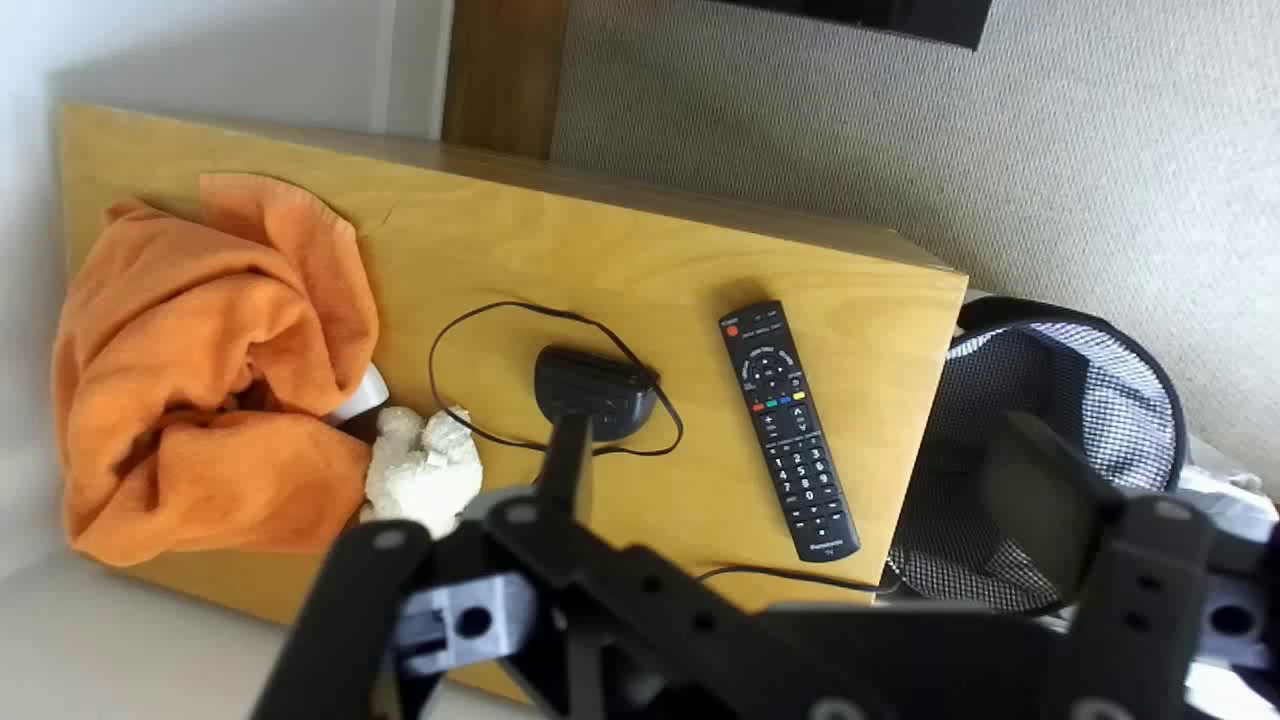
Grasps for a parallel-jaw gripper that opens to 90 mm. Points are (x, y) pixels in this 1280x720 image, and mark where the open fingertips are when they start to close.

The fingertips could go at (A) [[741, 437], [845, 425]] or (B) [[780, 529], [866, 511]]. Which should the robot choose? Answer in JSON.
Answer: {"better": "A", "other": "off_balance"}

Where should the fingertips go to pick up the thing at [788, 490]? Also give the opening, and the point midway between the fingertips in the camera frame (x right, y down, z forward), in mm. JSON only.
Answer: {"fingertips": [[749, 440], [835, 417]], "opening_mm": 69, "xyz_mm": [117, 52, 576]}

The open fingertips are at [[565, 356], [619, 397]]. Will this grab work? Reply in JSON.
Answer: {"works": false, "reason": "too_narrow"}

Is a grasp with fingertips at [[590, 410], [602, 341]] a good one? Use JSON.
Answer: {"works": true}

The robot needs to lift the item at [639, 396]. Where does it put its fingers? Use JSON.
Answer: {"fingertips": [[595, 405], [605, 348]]}

